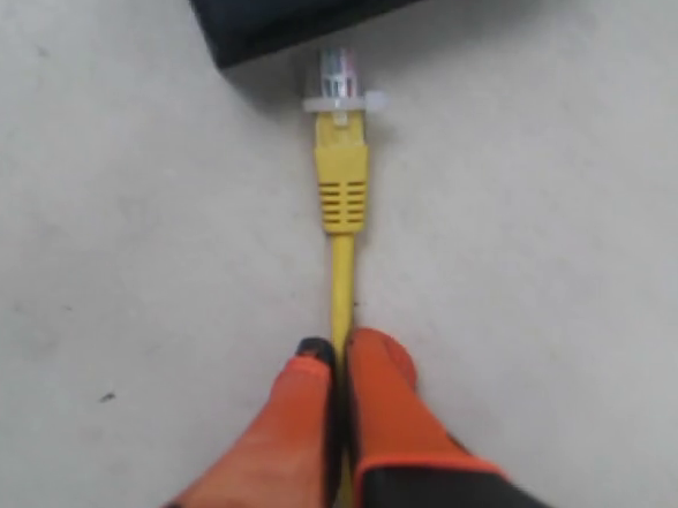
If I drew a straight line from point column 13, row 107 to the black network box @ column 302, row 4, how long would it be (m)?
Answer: 0.064 m
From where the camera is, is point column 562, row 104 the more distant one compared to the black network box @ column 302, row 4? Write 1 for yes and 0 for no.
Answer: 1
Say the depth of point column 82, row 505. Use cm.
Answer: 12.3 cm
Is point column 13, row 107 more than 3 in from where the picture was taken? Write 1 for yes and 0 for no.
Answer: 1
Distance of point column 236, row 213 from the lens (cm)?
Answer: 12.4 cm
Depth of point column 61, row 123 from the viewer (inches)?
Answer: 4.7 in
